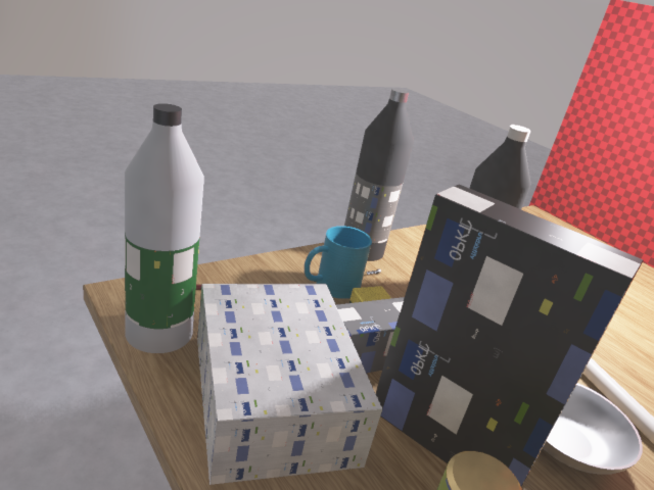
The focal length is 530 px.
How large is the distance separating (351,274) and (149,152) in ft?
1.278

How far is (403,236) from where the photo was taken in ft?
3.692

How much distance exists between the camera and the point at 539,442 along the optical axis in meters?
0.534

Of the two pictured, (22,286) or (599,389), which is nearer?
(599,389)

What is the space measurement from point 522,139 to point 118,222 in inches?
83.93

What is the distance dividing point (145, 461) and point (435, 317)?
116.1cm

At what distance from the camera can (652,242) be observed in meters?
1.208

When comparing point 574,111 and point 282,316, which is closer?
point 282,316

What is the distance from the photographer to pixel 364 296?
2.749 feet

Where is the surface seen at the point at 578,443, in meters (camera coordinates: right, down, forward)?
(0.321, 0.254, 0.678)

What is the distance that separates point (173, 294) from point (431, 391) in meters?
0.329

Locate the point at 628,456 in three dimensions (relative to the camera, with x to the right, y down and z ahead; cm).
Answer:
(36.6, 25.7, 64.4)

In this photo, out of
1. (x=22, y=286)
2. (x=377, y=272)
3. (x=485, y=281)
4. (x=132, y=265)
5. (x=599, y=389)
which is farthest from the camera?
(x=22, y=286)

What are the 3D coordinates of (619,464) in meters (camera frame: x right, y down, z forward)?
(0.351, 0.264, 0.637)

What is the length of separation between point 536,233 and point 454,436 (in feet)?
0.844

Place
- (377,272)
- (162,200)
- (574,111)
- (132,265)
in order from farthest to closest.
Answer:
(574,111)
(377,272)
(132,265)
(162,200)

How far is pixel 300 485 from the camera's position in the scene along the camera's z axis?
0.557m

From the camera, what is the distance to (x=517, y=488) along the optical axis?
0.452 meters

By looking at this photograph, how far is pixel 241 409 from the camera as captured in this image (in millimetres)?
513

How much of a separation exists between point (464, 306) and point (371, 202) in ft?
1.408

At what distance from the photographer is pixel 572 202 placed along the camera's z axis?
1347 mm

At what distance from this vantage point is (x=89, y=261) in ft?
7.155

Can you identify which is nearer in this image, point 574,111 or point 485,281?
point 485,281
